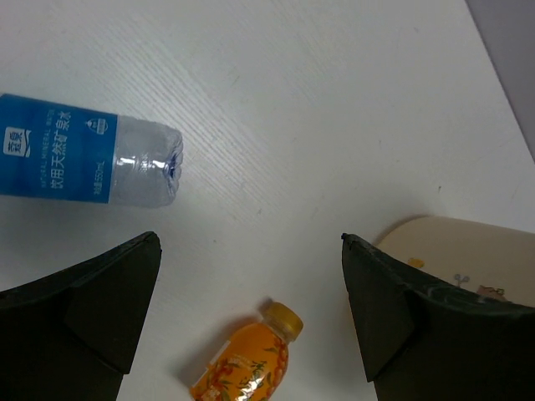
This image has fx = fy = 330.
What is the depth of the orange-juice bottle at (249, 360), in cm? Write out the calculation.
True size ≈ 6.1 cm
Edges: (225, 342), (279, 383)
Apparent size = √((279 - 225)² + (383 - 342)²) = 68 px
Depth = focal length × true size / apparent size = 330 × 6.1 / 68 = 29.6 cm
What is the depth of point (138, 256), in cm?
12.3
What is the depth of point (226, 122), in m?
0.29
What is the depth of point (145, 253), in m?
0.13
